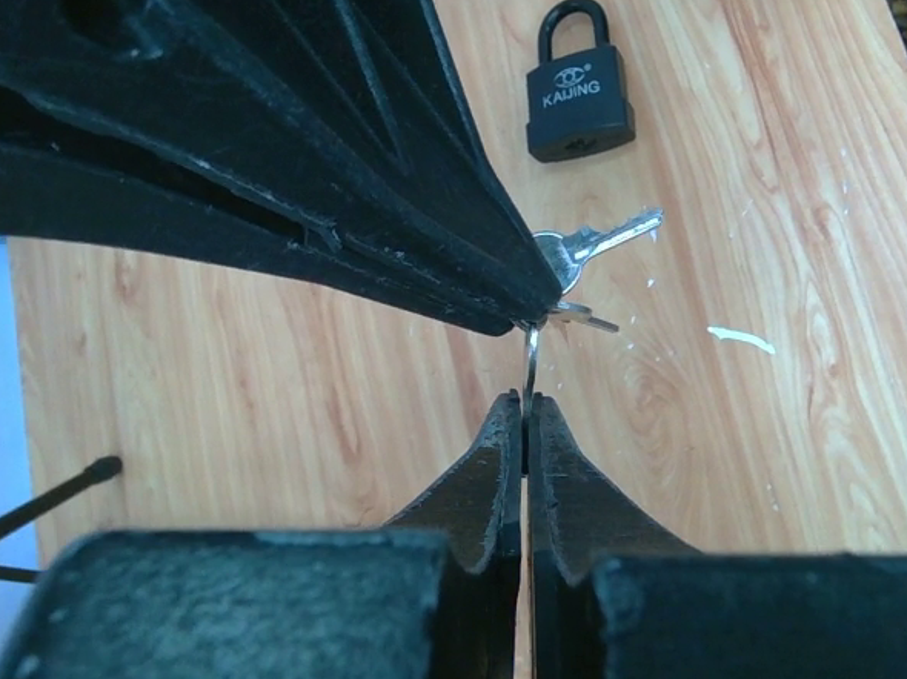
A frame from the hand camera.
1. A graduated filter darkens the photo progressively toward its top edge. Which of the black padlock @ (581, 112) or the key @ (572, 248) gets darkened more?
the black padlock
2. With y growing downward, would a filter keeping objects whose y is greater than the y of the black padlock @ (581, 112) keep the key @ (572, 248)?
yes
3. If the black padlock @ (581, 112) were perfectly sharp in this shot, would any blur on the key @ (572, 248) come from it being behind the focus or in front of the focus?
in front of the focus
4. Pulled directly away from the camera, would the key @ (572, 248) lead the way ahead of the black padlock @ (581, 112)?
no
